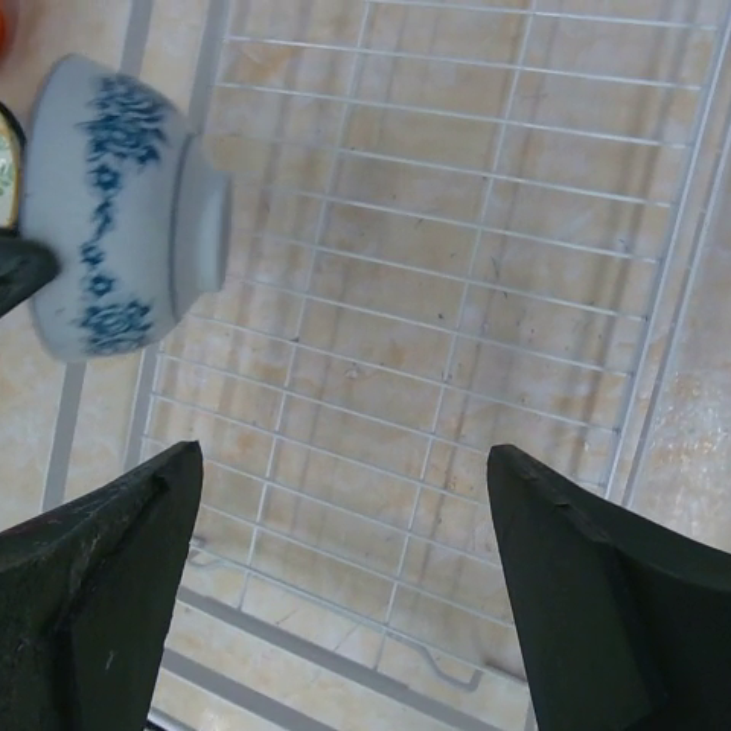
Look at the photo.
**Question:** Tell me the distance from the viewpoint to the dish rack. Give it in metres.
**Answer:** 0.340

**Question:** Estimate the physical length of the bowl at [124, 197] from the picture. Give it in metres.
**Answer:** 0.098

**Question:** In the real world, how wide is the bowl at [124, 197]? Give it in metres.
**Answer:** 0.067

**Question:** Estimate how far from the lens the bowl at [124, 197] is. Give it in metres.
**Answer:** 0.192

